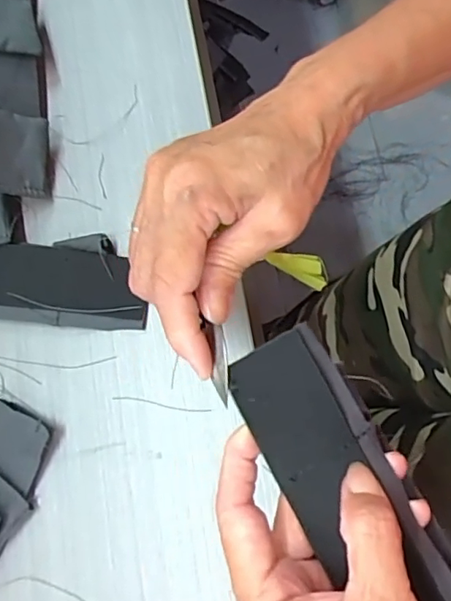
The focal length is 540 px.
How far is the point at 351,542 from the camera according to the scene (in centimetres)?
20.1

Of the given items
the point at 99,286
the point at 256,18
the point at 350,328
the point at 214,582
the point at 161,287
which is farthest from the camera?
the point at 256,18

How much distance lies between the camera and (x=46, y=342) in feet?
1.12

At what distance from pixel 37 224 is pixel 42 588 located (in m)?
0.21

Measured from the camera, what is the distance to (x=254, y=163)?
214mm

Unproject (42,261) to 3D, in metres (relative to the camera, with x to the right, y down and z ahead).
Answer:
(-0.112, -0.025, 0.338)

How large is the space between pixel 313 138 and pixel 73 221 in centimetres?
18.6

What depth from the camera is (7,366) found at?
34.3 cm

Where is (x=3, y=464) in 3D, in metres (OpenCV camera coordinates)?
(-0.126, 0.092, 0.325)

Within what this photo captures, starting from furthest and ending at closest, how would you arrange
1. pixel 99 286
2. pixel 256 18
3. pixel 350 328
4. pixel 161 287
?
pixel 256 18 > pixel 350 328 > pixel 99 286 > pixel 161 287

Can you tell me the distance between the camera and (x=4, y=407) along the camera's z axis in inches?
13.03

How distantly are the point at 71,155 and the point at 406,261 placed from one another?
256 mm

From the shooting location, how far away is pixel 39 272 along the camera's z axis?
0.34 meters

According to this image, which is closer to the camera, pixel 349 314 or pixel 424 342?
pixel 424 342

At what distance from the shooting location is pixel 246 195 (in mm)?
218

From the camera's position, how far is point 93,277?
1.093 ft

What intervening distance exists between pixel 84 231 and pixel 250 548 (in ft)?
0.72

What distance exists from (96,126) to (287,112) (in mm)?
177

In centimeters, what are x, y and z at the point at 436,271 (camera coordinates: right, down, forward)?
(15.2, -2.1, 38.6)

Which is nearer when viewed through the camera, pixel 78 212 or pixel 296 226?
pixel 296 226

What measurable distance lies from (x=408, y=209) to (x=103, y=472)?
90.4 cm

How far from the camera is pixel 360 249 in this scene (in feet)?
3.49

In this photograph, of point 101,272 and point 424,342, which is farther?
point 424,342
